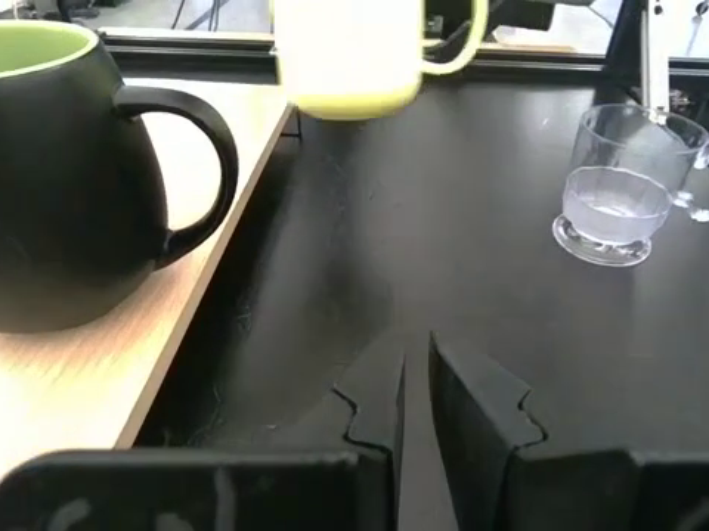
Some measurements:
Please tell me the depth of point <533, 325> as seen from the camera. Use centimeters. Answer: ~28.2 centimeters
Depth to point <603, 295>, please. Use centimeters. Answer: ~30.2 centimeters
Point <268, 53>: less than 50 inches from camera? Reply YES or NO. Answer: YES
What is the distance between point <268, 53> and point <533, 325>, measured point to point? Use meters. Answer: ~0.506 meters
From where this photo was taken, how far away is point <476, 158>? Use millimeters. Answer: ~447 millimeters
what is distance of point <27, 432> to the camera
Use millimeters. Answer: ~179 millimeters
